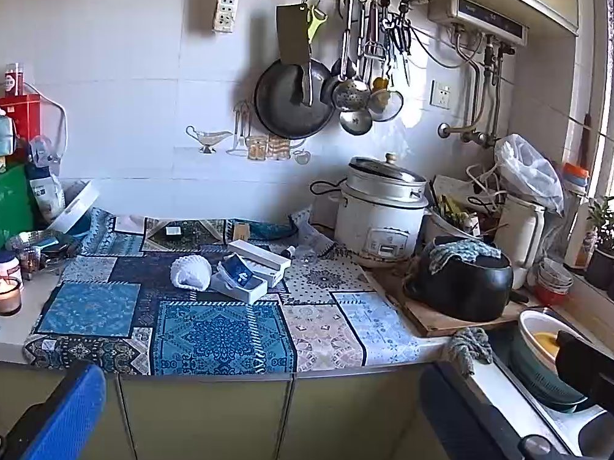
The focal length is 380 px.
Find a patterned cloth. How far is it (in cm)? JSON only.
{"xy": [222, 338], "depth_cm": 66.4}
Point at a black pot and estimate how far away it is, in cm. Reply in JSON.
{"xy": [461, 280], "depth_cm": 72.7}
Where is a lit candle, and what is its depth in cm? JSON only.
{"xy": [6, 292], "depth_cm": 61.1}
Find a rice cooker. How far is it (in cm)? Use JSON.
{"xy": [381, 222], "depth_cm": 91.5}
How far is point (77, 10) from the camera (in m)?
0.781
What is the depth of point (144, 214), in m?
1.065
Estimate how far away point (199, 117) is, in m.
0.980
